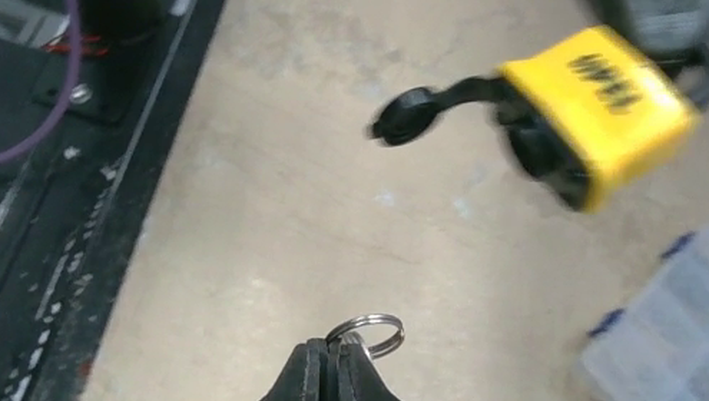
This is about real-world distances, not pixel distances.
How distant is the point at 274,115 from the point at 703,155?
0.46 meters

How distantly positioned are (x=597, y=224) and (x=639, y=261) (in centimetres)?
5.0

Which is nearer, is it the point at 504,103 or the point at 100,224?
the point at 504,103

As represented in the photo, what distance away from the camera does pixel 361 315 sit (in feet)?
1.58

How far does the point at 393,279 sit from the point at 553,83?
0.34 m

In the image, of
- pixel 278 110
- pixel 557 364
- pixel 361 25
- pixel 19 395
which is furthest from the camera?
pixel 361 25

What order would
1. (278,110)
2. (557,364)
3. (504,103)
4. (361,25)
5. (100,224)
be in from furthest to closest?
(361,25)
(278,110)
(557,364)
(100,224)
(504,103)

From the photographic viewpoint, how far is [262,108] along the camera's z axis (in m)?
0.54

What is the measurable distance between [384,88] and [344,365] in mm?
482

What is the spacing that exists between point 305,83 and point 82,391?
0.32 m

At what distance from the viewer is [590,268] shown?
1.837 ft

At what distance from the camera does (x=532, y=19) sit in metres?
0.69

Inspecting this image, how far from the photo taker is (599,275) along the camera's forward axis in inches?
21.97

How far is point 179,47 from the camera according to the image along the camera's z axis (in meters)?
0.55

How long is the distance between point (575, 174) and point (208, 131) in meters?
0.40

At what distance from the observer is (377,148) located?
1.822 feet

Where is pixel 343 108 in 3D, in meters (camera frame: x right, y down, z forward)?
(-0.010, -0.083, 0.564)

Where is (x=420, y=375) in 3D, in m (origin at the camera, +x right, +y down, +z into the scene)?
(0.050, 0.134, 0.472)

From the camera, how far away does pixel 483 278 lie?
52.5 cm

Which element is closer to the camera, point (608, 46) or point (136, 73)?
point (608, 46)

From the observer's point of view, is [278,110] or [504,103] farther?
[278,110]

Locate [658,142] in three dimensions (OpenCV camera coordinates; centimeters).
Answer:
(8.2, -1.6, 17.0)

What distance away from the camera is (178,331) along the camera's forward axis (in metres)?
0.44
